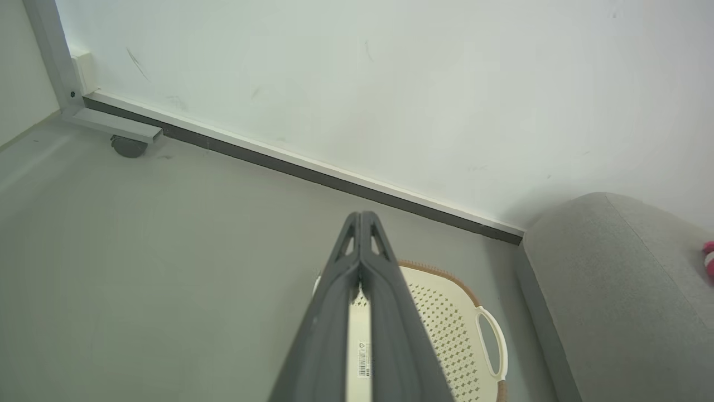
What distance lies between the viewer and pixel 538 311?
0.61m

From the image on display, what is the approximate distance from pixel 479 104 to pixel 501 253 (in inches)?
17.77

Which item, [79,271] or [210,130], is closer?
[79,271]

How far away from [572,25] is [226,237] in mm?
772

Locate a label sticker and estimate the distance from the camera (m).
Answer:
[362,359], 0.436 m

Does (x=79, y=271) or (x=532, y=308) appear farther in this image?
(x=532, y=308)

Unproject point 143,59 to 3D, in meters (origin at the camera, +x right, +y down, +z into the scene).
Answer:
(-0.447, -0.322, 0.539)

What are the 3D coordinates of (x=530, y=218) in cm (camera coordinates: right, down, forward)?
(50.8, 1.4, 78.7)

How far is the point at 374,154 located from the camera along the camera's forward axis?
66.9cm

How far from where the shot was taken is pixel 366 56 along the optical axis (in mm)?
527

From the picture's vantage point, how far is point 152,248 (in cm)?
47.7

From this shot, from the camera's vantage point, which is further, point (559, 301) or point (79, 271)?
point (559, 301)

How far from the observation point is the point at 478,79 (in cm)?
54.4

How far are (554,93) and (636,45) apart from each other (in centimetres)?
16.0

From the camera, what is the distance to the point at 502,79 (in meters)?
0.54

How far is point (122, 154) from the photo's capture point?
1.859ft

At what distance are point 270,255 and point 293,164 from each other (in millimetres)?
254

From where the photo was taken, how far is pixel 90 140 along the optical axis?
1.866 feet
